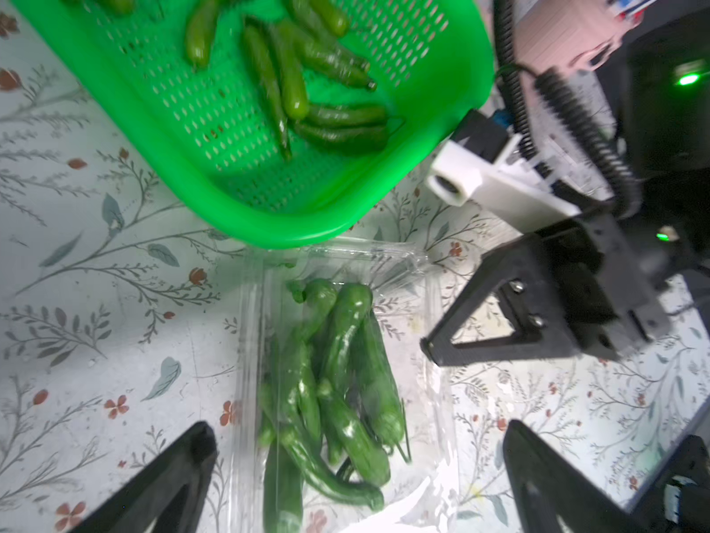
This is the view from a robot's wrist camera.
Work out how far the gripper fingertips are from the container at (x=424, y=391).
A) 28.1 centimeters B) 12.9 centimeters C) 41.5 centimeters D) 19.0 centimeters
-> D)
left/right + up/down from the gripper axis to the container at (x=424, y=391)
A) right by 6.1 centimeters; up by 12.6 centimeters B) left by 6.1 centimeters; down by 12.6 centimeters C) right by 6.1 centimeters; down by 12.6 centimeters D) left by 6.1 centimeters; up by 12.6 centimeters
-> C)
